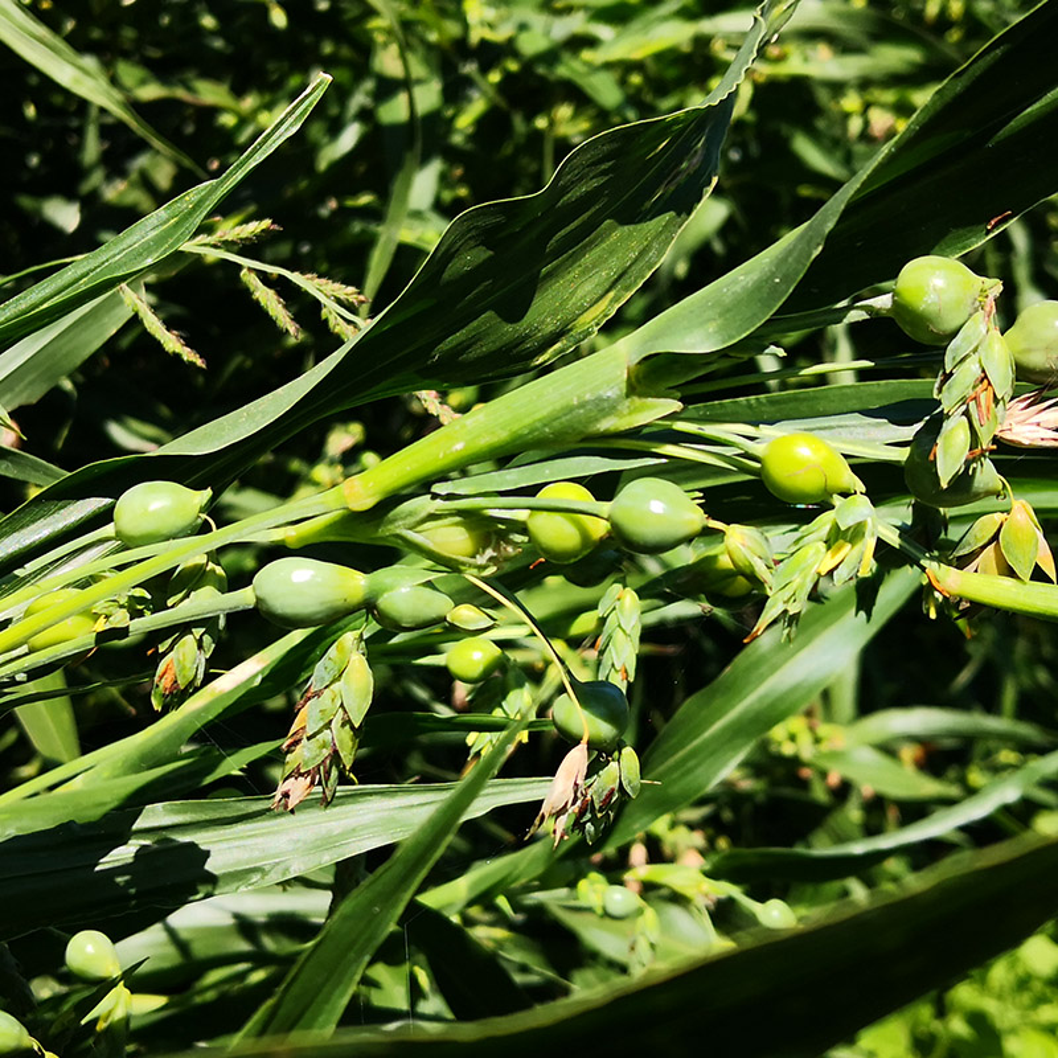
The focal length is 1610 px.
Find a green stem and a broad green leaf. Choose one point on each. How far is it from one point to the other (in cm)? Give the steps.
Green stem: at (527, 504), depth: about 16.3 cm
Broad green leaf: at (373, 913), depth: about 16.1 cm
Offset in the image plane: about 4.4 cm
Depth offset = 16.3 - 16.1 = 0.2 cm
Total distance = sqrt(offset in the image plane^2 + depth offset^2) = sqrt(4.4^2 + 0.2^2) = 4.4 cm
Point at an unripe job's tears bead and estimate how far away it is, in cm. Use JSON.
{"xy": [307, 591], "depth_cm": 16.2}
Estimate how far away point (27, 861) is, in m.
0.192
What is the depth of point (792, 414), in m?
0.191
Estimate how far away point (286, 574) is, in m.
0.162
